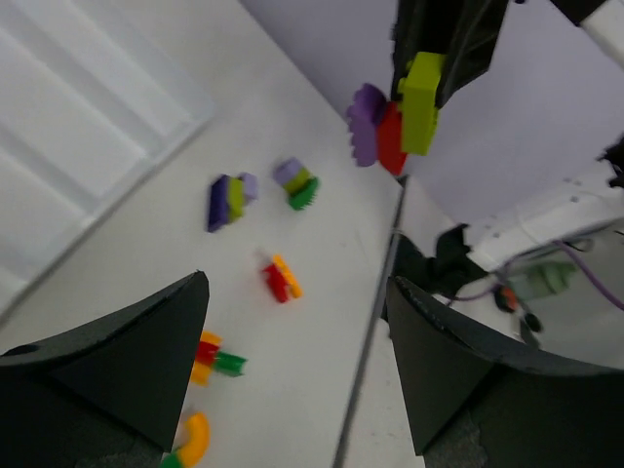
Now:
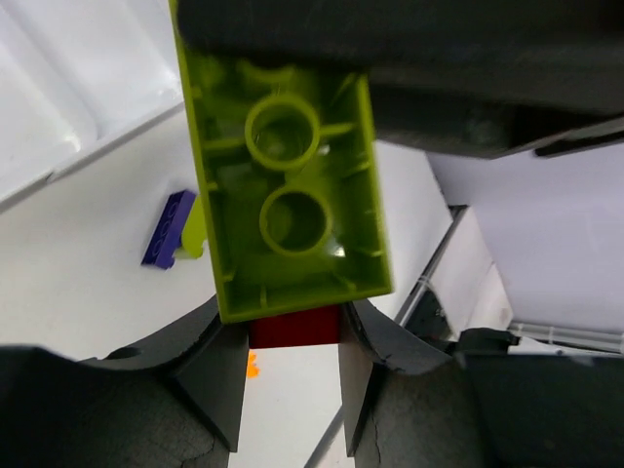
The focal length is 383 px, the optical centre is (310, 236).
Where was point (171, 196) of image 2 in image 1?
[210, 186]
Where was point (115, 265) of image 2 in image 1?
[191, 232]
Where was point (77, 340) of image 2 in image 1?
hidden
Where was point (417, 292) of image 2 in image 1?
[394, 241]
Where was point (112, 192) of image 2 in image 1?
[176, 188]
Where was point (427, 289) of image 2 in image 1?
[401, 235]
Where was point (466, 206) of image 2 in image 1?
[408, 175]
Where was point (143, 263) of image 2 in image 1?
[208, 229]
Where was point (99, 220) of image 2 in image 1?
[174, 206]
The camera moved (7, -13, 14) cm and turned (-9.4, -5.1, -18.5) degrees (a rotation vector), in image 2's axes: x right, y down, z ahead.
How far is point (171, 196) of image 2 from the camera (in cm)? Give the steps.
Match in image 1: (210, 186)
Lens distortion: small
Without the rotation = (210, 186) rotated by (9.4, 5.1, 18.5) degrees = (273, 98)
Shift in x = 273 − 171 = 102 px
Pixels from centre = 273 − 310 = -37 px
Depth = (focal length × move right − pixels from centre × move ahead) ÷ shift = (383 × 7 − (-37) × 14) ÷ 102 = (2681 − (-518)) ÷ 102 = 3199 ÷ 102 = 31.4 cm
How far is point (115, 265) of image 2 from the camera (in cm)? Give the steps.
Match in image 1: (191, 232)
Lens distortion: small
Without the rotation = (191, 232) rotated by (9.4, 5.1, 18.5) degrees = (242, 138)
Shift in x = 242 − 115 = 127 px
Pixels from centre = 242 − 310 = -68 px
Depth = (focal length × move right − pixels from centre × move ahead) ÷ shift = (383 × 7 − (-68) × 14) ÷ 127 = (2681 − (-952)) ÷ 127 = 3633 ÷ 127 = 28.6 cm
